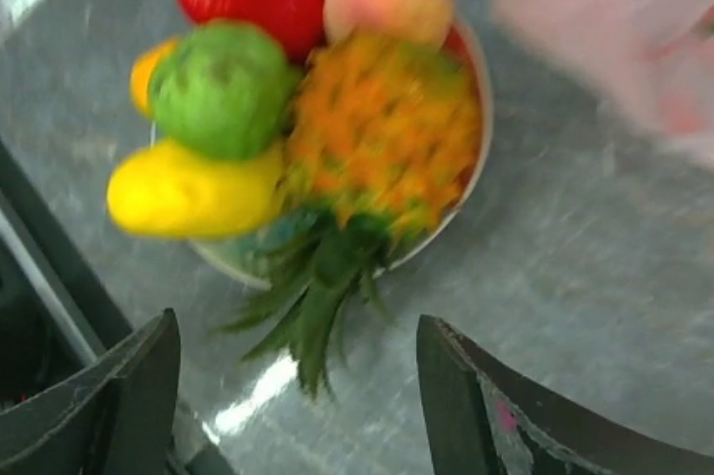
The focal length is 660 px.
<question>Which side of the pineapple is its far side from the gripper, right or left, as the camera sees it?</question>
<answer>Right.</answer>
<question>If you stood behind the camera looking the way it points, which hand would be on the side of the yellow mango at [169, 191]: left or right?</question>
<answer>Left.</answer>
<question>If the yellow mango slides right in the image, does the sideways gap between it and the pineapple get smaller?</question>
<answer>Yes.</answer>
